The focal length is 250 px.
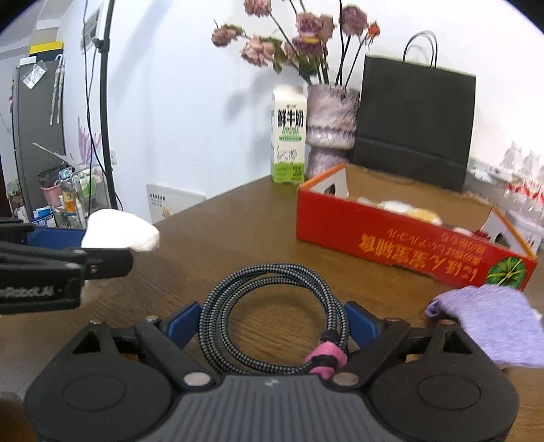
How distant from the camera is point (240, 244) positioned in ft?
1.084

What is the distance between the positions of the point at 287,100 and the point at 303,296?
449 millimetres

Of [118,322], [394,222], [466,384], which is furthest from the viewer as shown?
[394,222]

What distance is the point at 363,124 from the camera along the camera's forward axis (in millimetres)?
484

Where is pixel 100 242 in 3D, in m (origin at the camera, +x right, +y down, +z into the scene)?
(-0.127, -0.002, 0.155)

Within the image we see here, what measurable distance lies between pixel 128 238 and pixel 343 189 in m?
0.410

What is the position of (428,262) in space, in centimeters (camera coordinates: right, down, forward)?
(18.5, 2.1, 25.9)

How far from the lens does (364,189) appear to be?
483mm

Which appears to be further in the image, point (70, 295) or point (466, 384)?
point (70, 295)

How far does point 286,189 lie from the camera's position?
0.549 meters

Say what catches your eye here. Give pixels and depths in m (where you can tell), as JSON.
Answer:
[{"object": "coiled black-and-grey braided cable", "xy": [272, 316]}, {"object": "lilac knitted cloth", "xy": [496, 323]}, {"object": "pink strap", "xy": [329, 348], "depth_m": 0.112}]

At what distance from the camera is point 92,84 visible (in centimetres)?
107.4

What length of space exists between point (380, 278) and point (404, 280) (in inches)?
1.21

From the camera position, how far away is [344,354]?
0.111 m

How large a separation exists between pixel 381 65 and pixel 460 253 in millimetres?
432

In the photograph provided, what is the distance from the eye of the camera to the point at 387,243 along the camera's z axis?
0.278 meters

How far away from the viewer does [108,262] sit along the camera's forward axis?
0.127 meters

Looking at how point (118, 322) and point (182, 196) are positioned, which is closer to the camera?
point (118, 322)
